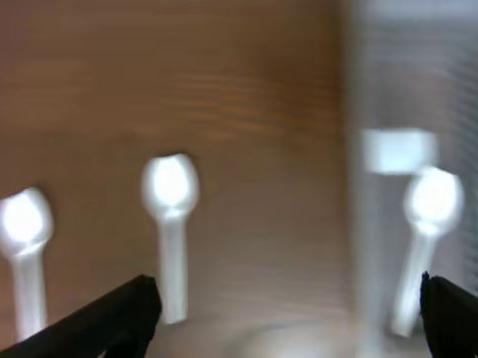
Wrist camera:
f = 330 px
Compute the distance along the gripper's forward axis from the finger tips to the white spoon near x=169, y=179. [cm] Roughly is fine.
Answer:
23 cm.
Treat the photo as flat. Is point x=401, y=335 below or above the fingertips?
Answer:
Below.
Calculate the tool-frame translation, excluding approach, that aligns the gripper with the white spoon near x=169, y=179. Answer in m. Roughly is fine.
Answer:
0.12 m left and 0.08 m down.
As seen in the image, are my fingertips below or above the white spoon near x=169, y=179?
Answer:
Below.
